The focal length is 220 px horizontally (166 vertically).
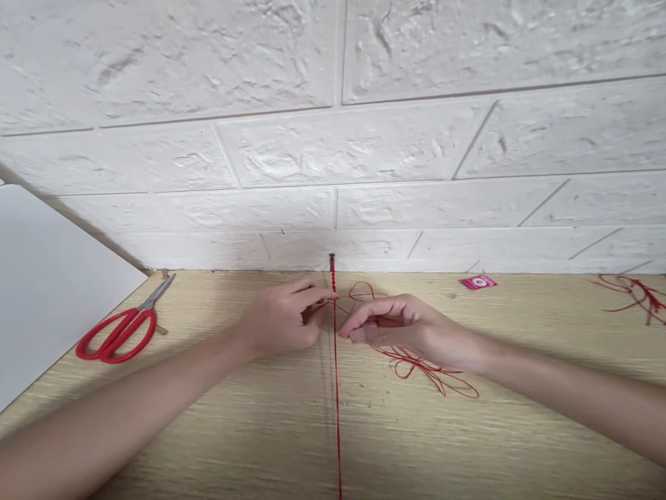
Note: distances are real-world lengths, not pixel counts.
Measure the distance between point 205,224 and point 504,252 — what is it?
389 mm

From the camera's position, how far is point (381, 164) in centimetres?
20.1

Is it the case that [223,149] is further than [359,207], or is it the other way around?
[359,207]

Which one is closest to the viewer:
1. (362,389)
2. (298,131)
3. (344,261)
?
(298,131)

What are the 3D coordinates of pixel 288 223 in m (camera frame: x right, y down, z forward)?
(-0.054, -0.042, 0.260)

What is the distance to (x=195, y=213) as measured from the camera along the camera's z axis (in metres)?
0.238

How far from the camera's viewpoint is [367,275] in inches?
13.96

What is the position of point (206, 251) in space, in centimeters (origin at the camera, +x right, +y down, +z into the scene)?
(-19.2, 0.2, 30.7)

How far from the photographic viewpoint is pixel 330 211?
9.73 inches

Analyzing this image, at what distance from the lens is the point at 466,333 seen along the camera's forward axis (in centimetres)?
22.0

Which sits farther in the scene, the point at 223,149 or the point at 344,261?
the point at 344,261

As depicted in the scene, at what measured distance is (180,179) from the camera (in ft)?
0.641

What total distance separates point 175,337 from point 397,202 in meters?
0.351

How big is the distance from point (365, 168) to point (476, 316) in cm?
28.2

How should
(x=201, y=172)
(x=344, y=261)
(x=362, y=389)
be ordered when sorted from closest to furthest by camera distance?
(x=201, y=172) < (x=362, y=389) < (x=344, y=261)

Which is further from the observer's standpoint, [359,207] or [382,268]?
[382,268]

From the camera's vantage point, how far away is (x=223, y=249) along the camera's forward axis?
0.305 m

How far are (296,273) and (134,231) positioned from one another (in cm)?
24.8

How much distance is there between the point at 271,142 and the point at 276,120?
0.020 metres

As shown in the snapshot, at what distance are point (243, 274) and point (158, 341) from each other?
163 millimetres

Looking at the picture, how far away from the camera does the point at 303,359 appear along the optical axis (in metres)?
0.251

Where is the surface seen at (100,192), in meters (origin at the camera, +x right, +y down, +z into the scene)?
(-0.257, -0.085, 0.204)

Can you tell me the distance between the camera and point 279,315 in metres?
0.218
